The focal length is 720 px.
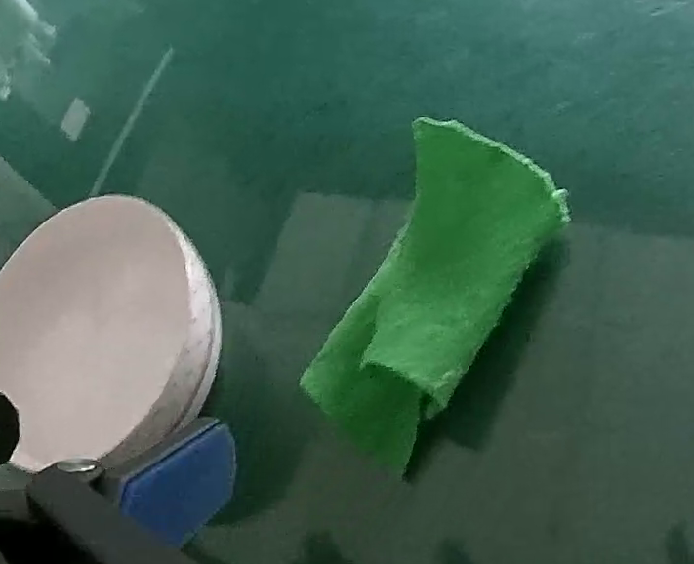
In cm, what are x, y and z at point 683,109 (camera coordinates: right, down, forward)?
(13.7, -7.1, 27.1)

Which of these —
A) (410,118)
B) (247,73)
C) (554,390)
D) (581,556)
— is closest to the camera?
(581,556)

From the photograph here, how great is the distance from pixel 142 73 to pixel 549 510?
1.052ft

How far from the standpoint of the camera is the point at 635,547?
0.683 ft

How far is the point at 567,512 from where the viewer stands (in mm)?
221

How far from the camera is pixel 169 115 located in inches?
14.70

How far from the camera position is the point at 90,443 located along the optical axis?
9.32 inches

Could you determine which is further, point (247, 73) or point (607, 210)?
point (247, 73)

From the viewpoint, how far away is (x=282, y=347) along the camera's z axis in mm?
286

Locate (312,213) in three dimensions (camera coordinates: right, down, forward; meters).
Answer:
(-0.015, -0.029, 0.310)

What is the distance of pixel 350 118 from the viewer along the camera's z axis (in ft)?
1.075

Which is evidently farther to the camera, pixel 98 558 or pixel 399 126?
pixel 399 126

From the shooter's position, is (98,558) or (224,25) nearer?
(98,558)

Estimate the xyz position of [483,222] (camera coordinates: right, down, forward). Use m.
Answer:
(0.046, -0.020, 0.243)

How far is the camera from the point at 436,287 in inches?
9.37

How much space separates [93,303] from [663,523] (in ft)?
0.716

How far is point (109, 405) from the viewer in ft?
0.796

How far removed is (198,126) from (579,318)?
21.5 cm

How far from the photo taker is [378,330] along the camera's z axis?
234 millimetres

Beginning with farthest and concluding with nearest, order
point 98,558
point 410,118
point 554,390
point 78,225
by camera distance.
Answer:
point 410,118 → point 78,225 → point 554,390 → point 98,558

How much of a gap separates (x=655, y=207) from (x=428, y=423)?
0.385 feet

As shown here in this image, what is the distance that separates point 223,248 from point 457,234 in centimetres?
11.9
